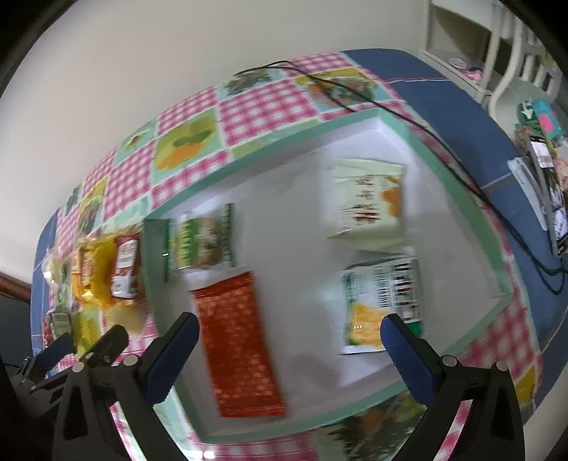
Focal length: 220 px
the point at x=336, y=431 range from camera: 12.8cm
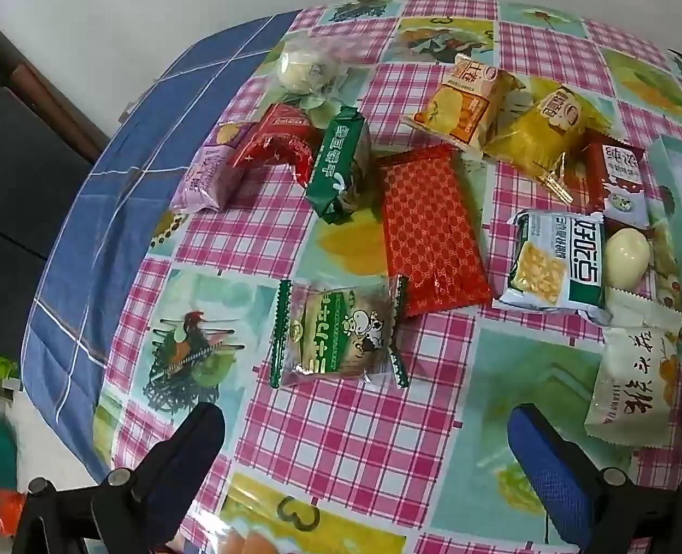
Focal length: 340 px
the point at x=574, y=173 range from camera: 19.4cm
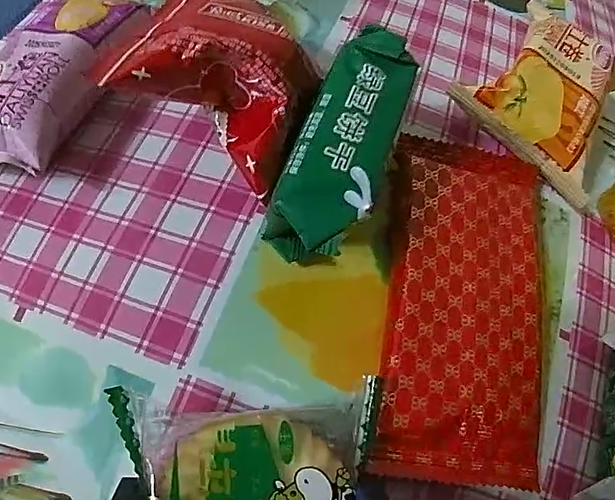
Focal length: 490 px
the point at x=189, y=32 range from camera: 13.7cm
